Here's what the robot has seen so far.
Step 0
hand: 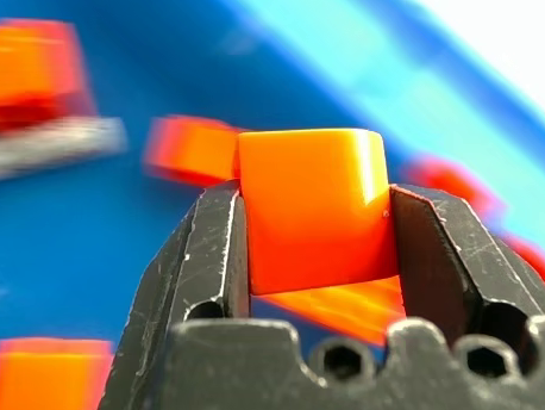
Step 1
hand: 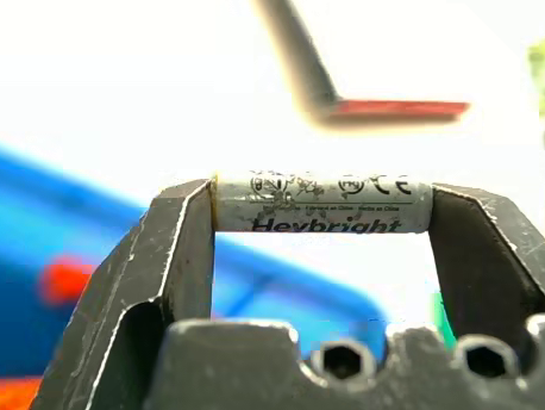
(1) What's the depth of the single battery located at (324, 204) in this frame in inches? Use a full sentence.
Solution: The z-distance from the camera to the single battery located at (324, 204) is 4.1 in.
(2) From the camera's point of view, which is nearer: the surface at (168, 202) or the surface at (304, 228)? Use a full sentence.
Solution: Between the surface at (168, 202) and the surface at (304, 228), the lens is nearest to the surface at (168, 202).
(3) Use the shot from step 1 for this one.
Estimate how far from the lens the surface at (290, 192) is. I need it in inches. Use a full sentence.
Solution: Looking through the camera, the surface at (290, 192) is about 4.1 in away.
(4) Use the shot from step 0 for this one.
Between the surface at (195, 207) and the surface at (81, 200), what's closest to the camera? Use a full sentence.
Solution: Looking at the surface at (195, 207) and the surface at (81, 200), what sits nearer the lens is the surface at (195, 207).
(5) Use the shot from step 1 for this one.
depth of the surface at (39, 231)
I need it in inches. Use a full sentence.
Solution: The distance between the lens and the surface at (39, 231) is 6.2 in.
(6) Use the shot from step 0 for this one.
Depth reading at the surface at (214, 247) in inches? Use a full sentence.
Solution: The surface at (214, 247) has a depth from the camera of 2.8 in.
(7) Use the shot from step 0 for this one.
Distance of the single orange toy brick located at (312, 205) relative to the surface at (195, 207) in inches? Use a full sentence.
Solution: A string stretched from the surface at (195, 207) to the single orange toy brick located at (312, 205) would measure 0.9 in.
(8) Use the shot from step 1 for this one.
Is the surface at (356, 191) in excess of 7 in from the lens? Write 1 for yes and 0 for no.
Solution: 0
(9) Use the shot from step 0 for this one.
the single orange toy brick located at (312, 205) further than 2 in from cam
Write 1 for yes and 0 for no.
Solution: 1
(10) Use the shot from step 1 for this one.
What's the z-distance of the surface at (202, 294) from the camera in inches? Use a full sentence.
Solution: The z-distance from the camera to the surface at (202, 294) is 3.3 in.
